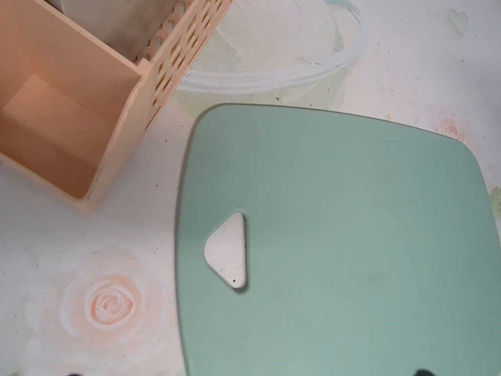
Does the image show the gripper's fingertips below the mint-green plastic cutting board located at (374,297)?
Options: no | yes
yes
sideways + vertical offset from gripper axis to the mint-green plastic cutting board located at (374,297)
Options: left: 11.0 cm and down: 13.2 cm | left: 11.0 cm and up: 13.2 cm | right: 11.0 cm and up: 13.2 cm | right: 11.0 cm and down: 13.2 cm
right: 11.0 cm and down: 13.2 cm
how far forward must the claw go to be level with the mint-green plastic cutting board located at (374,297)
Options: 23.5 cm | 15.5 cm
15.5 cm
